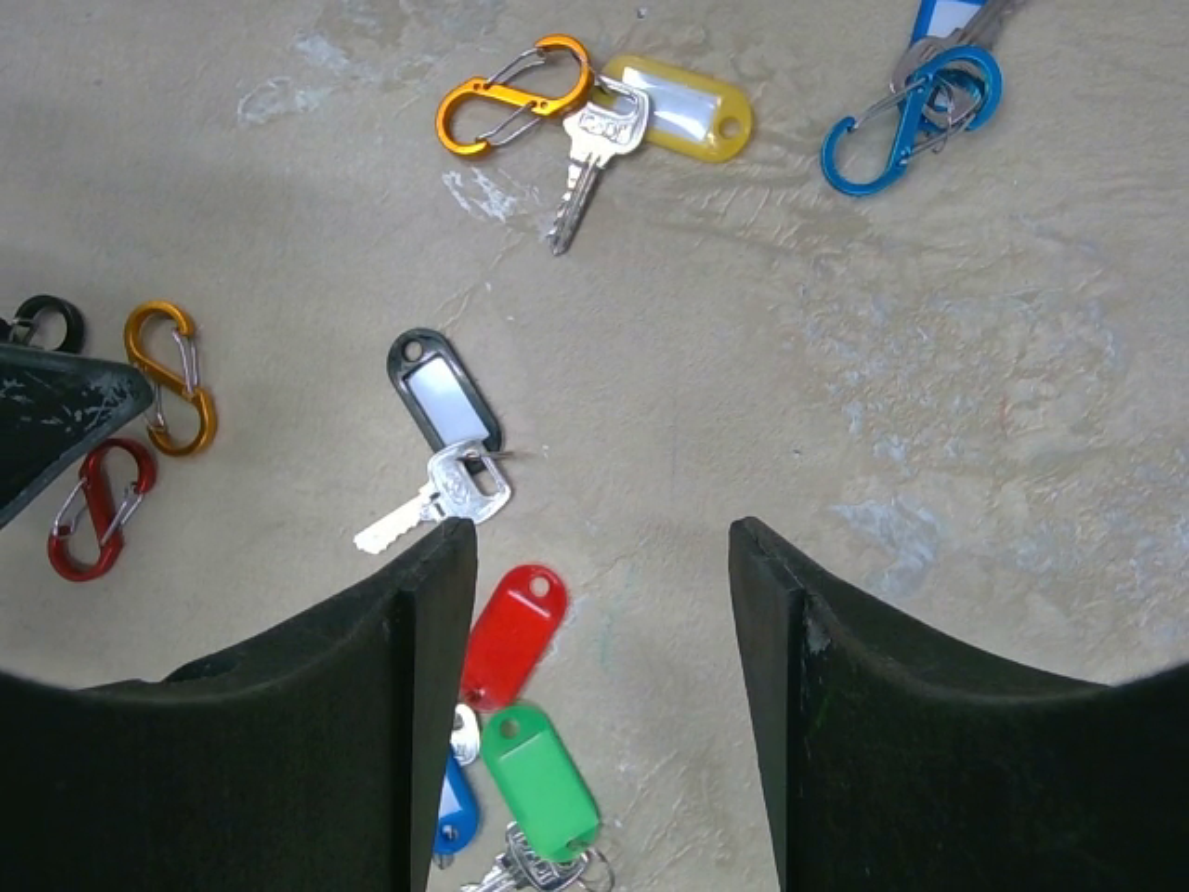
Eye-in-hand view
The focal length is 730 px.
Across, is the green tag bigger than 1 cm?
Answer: yep
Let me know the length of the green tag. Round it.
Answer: around 5 cm
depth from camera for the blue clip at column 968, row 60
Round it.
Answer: around 20 cm
